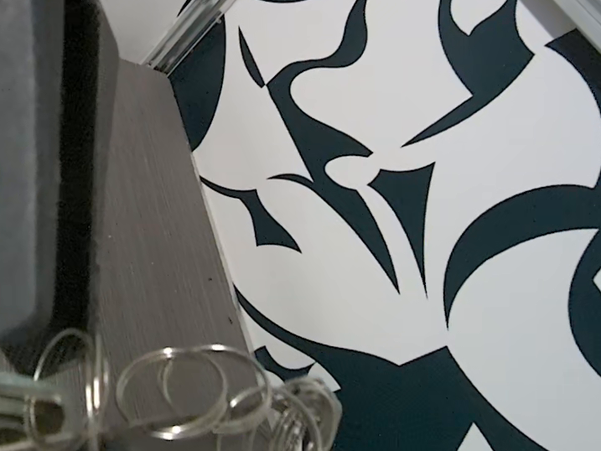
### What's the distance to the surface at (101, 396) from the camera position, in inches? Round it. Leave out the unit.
4

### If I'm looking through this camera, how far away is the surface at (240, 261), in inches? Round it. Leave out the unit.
28

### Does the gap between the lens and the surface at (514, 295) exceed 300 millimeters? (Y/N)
Y

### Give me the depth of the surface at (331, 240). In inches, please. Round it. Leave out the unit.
25

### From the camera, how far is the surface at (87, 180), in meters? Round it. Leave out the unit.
0.11

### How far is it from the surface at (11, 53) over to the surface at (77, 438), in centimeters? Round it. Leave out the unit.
6

